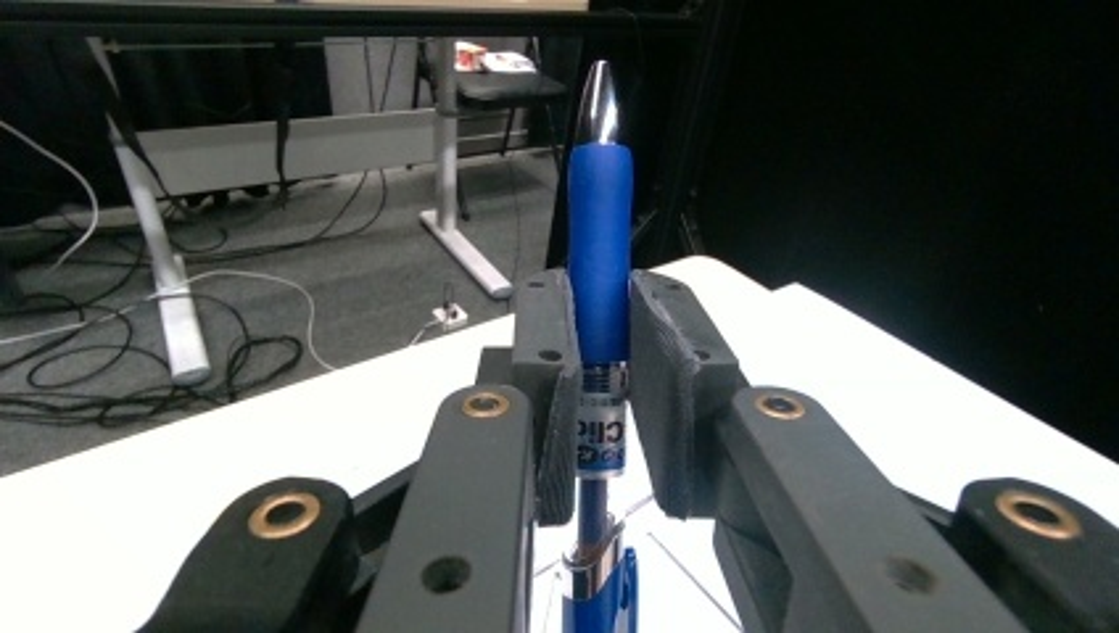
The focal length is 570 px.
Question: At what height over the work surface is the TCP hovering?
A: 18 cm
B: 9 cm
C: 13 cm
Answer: A

